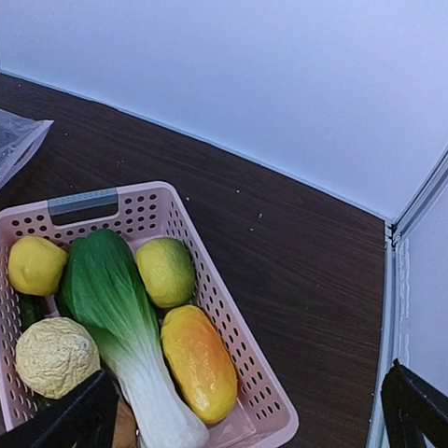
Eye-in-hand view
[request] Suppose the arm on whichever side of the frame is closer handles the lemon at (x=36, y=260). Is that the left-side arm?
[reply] Yes
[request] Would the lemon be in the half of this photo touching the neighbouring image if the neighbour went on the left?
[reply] Yes
